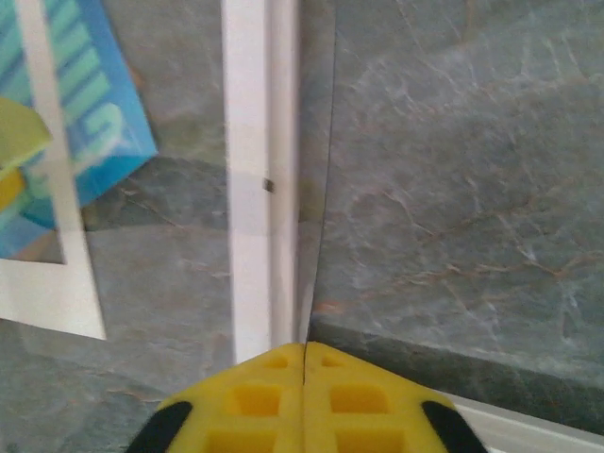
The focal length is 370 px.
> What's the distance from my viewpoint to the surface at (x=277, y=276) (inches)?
Approximately 5.7 inches.
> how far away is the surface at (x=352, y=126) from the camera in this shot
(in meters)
Around 0.141 meters.
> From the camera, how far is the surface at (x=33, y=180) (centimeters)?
The depth is 23.9 centimeters.
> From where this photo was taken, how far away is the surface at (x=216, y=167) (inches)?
That's 6.8 inches.
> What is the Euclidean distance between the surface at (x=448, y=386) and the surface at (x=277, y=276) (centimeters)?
The distance is about 7.9 centimeters.
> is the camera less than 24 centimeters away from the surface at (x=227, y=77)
Yes
